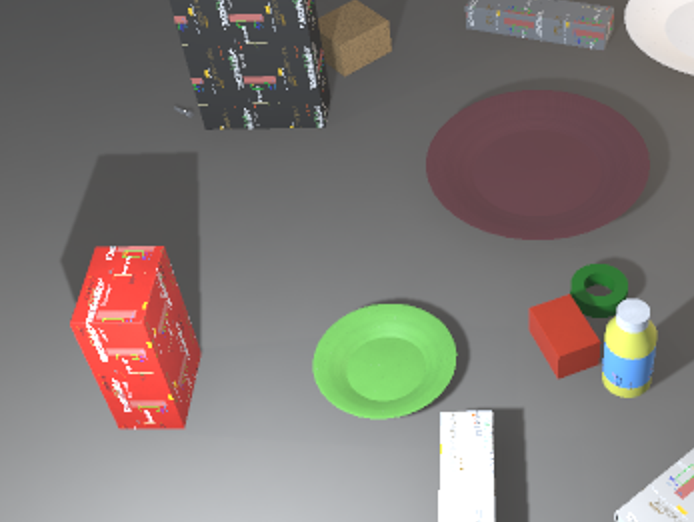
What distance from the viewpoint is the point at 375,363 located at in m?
1.10

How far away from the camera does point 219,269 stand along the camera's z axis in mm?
1219

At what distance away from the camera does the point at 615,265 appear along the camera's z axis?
115.3 cm

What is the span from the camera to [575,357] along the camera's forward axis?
1045mm

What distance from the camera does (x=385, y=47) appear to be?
1.44 meters

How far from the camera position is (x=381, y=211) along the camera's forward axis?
1251 mm

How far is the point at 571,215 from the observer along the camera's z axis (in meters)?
1.20

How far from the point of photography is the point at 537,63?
1.40 meters

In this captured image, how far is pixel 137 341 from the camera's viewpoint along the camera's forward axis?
982 millimetres
